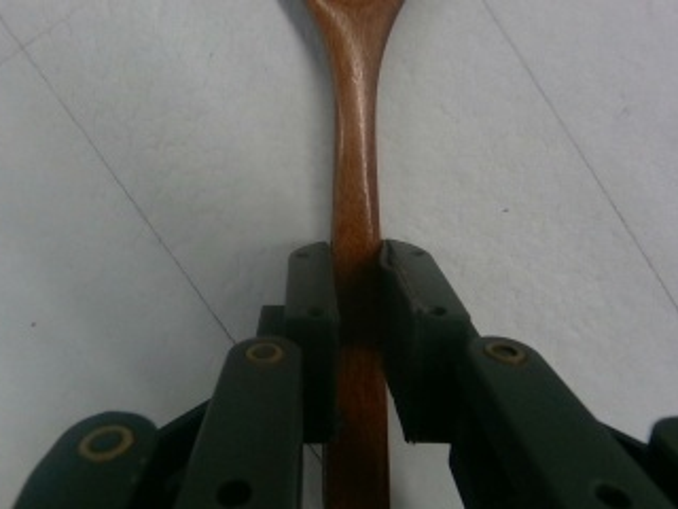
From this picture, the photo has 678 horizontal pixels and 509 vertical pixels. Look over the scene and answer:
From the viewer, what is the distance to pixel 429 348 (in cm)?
7.2

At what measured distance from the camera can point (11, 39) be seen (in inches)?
3.94

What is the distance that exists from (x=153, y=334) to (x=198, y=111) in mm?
54

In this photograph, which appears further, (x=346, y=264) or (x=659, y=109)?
(x=659, y=109)

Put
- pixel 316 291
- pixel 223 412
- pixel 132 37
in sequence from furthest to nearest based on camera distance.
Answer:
pixel 132 37 → pixel 316 291 → pixel 223 412

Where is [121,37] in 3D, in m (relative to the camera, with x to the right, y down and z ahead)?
(-0.049, -0.049, 0.102)

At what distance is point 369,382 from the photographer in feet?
0.302

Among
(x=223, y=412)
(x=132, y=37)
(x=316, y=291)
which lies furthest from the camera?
(x=132, y=37)

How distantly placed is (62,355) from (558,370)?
12.3 cm

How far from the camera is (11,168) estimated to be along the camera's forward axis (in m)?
0.104

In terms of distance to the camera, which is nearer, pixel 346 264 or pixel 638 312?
pixel 346 264

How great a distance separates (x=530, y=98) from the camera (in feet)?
0.358

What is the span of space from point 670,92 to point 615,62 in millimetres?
15

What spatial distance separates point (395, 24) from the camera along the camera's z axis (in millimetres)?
103

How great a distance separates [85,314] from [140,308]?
0.014 meters

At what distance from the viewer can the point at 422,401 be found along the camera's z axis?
7.5 cm

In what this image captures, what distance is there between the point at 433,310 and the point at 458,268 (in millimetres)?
43

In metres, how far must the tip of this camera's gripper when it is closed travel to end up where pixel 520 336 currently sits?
0.044

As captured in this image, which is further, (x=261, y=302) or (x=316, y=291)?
(x=261, y=302)

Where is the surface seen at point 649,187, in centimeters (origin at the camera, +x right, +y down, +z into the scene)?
(7.4, -1.6, 11.4)

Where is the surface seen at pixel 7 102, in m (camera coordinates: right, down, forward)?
(-0.077, -0.035, 0.102)

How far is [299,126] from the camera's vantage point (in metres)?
0.107

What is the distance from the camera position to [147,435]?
0.188ft

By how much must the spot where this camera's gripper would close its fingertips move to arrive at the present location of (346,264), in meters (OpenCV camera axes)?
(-0.001, -0.004, -0.021)

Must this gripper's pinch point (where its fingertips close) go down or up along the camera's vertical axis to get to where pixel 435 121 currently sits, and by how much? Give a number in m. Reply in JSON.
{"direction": "up", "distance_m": 0.037}

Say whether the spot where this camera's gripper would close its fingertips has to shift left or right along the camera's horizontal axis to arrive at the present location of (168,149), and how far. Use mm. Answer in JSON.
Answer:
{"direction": "left", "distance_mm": 43}

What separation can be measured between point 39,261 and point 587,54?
0.138 meters
